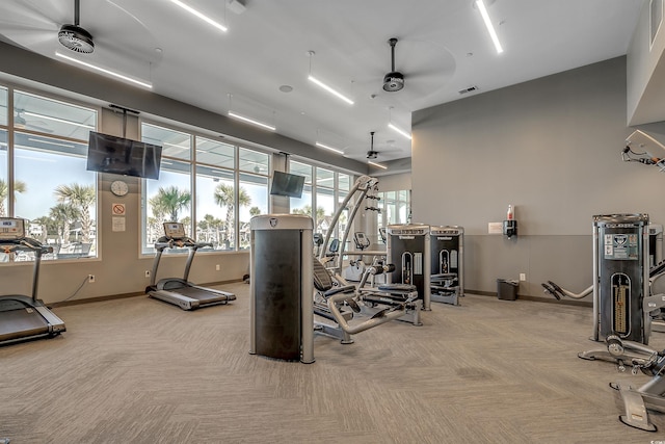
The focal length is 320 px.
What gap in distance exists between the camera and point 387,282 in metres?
5.29

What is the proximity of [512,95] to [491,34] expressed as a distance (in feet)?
6.78

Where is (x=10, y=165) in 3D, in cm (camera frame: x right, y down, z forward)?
(-499, -87, 491)

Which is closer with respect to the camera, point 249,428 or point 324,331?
point 249,428

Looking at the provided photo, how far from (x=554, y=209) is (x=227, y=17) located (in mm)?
6086

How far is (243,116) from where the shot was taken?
19.9 feet

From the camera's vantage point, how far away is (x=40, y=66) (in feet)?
16.1

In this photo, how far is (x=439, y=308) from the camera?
5242mm

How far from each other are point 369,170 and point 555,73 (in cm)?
742

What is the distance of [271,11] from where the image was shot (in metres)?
4.08

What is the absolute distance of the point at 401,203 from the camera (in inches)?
489

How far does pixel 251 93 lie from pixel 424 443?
6.38 meters

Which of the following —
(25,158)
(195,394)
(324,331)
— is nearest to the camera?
(195,394)

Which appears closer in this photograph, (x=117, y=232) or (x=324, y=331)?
(x=324, y=331)

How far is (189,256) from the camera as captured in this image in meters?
6.22

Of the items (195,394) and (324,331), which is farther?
(324,331)

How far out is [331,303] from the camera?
10.9 ft

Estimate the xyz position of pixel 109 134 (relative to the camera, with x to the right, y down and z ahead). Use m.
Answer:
(-4.11, -1.61, 5.84)

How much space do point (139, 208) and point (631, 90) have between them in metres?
8.66

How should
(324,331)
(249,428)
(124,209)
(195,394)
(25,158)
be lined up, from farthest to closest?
(124,209)
(25,158)
(324,331)
(195,394)
(249,428)

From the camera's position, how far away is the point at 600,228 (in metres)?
3.47

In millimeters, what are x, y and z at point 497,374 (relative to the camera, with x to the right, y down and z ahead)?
(1413, 1311, 2717)

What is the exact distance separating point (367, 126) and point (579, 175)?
4.77 meters
